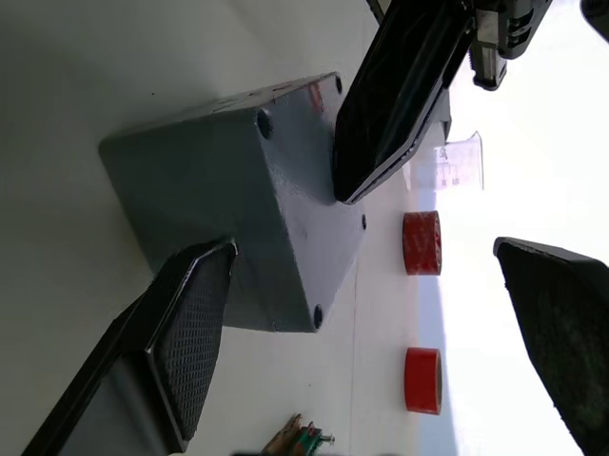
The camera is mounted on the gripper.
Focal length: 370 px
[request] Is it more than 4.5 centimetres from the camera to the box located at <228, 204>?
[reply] yes
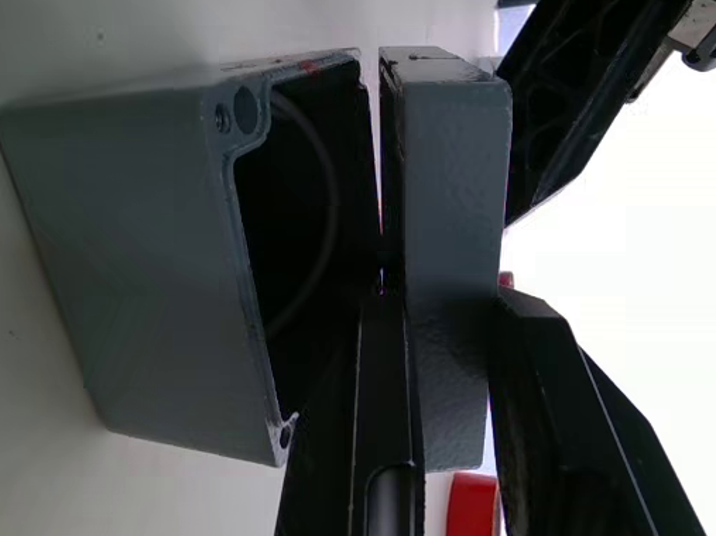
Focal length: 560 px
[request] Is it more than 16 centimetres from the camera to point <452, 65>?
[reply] no
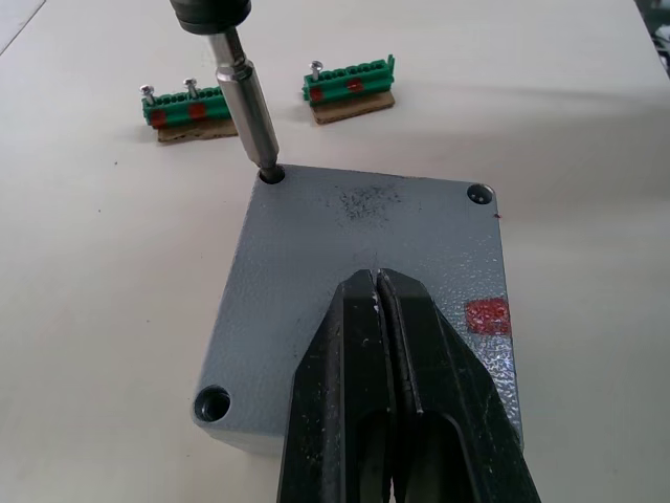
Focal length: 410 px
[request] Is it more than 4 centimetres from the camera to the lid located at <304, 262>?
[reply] yes
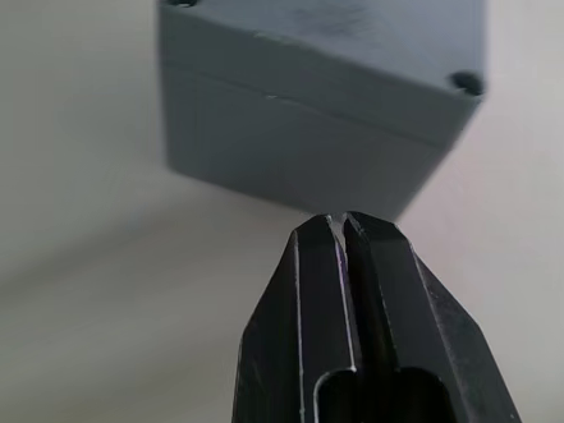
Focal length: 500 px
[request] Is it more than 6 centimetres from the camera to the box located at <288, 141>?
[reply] yes
